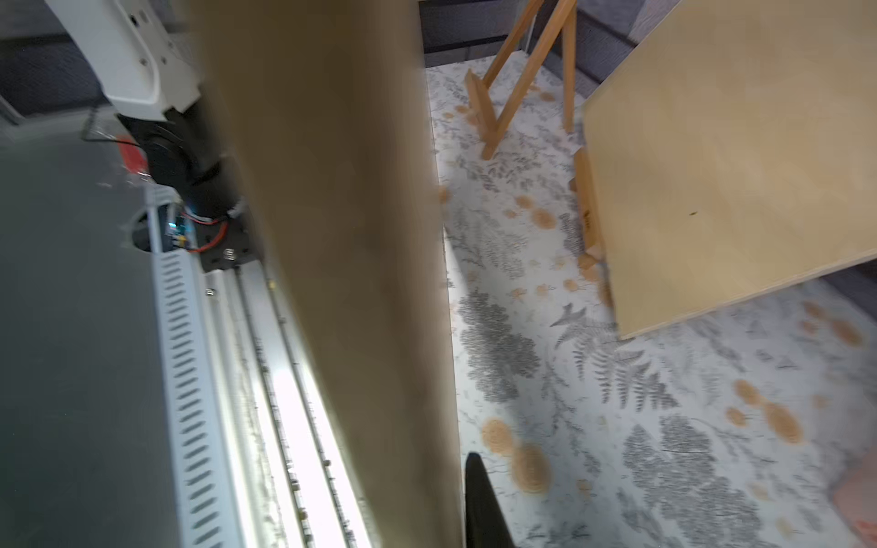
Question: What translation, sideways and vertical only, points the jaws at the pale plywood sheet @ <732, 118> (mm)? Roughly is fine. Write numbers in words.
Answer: Two hundred ninety-six millimetres right, eighty-two millimetres up

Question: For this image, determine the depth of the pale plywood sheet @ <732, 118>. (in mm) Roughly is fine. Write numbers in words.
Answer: Three hundred seventeen millimetres

